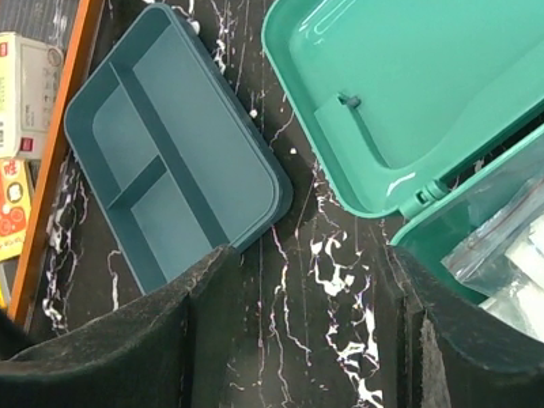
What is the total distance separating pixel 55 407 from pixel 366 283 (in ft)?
1.064

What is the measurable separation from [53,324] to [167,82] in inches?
10.47

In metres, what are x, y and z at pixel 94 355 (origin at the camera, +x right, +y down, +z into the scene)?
(-0.023, 0.020, 0.074)

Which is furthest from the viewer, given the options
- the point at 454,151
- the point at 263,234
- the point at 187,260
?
the point at 187,260

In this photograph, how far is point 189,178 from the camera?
0.449m

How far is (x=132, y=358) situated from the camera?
0.240 ft

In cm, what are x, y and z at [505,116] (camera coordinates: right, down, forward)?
(9.4, -3.5, 20.5)

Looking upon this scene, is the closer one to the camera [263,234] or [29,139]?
[263,234]

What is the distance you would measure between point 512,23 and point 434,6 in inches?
1.75

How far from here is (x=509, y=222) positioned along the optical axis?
9.95 inches

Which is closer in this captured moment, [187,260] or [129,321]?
[129,321]

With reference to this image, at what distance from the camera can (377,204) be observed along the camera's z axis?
0.243 metres

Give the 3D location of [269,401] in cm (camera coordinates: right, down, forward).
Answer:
(-0.1, 14.7, 40.3)

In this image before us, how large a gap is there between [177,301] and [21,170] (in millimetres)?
522

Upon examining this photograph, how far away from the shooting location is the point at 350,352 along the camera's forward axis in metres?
0.367

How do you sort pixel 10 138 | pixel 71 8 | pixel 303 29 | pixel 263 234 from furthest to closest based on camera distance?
pixel 71 8 > pixel 10 138 > pixel 263 234 > pixel 303 29

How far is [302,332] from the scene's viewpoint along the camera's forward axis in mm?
390

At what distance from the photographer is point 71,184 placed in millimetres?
542

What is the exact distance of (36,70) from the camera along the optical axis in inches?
20.13

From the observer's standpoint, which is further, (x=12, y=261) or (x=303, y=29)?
(x=12, y=261)

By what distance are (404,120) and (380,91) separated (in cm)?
2.4

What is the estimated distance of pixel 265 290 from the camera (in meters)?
0.409

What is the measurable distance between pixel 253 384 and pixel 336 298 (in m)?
0.100
